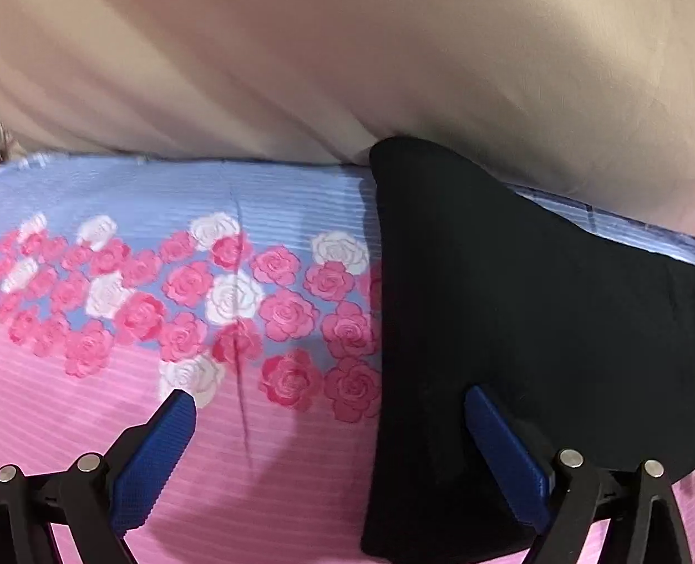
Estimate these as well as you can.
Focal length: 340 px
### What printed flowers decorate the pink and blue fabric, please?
Pink and white roses

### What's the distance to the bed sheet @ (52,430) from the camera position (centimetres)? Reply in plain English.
That's 12cm.

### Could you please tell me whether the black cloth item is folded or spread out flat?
The black cloth item appears to be folded.

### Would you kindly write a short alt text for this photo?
A gripper's two blue-padded fingers reach toward a black cloth item lying on colourful bedding.

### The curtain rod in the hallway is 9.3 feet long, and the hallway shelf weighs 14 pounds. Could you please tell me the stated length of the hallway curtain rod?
9.3 feet

